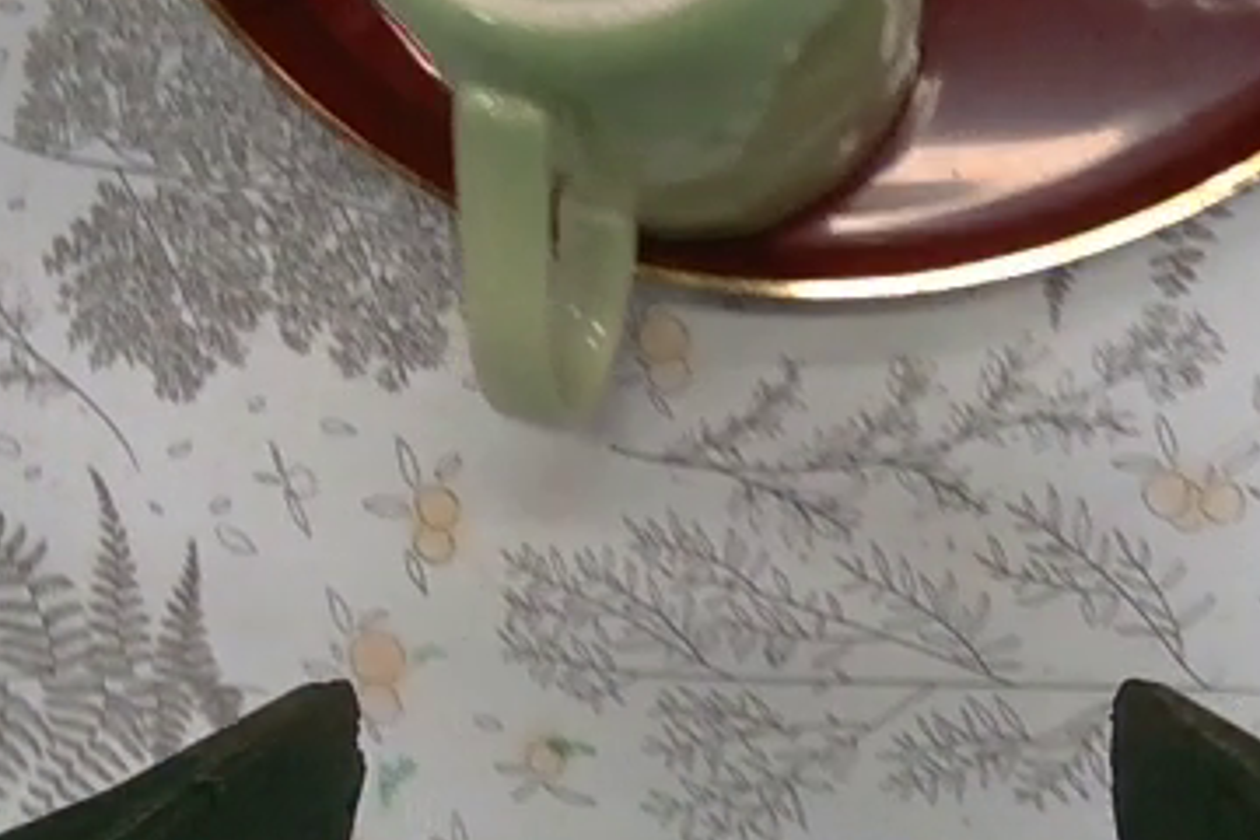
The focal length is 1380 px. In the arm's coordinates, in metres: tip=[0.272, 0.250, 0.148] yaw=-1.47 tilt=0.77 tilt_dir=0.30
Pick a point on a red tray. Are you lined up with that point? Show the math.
Red tray: pixel (1118, 71)
Spot straight below the gripper: (866, 560)
Error right in the picture ≈ 0.048 m
Error up in the picture ≈ 0.093 m
Picture right, in the arm's axes = (cos(yaw), sin(yaw)) = (cos(-1.47), sin(-1.47)) = (0.101, -0.995)
Picture up, in the arm's axes = (-sin(yaw), cos(yaw)) = (0.995, 0.101)
Move = error right * picture right + error up * picture up = 0.048 * (0.101, -0.995) + 0.093 * (0.995, 0.101) = (0.097, -0.038) m
Target = tip + move = (0.272, 0.250) + (0.097, -0.038) = (0.369, 0.212) m
Length of the move = sqrt(0.097^2 + (-0.038)^2) = 0.104 m
Lined up (within 0.02 m)? 0.104 >= 0.02, so no
